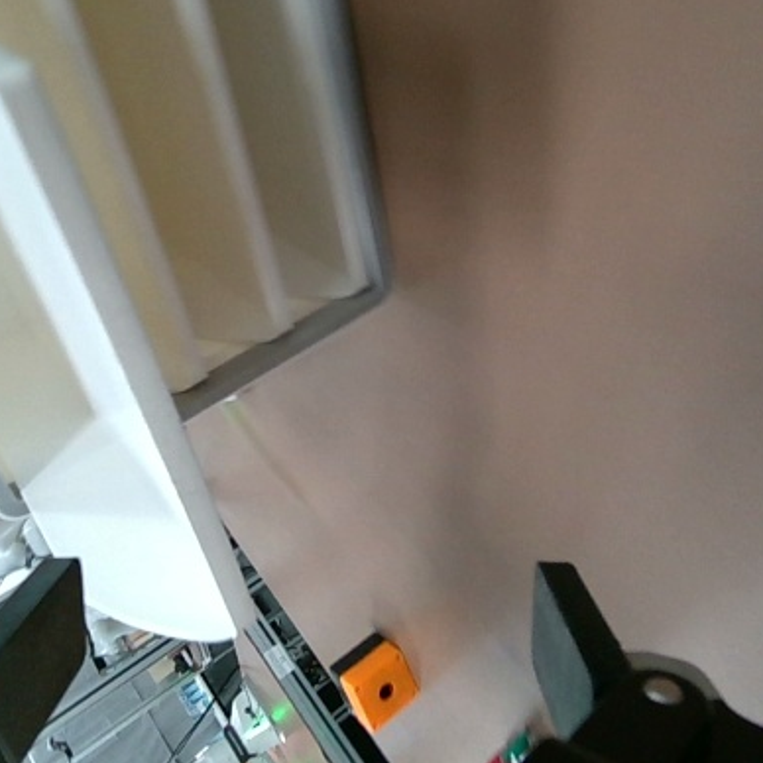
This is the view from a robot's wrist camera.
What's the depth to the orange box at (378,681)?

That's 93.0 centimeters.

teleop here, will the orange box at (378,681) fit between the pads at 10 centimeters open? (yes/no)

Yes

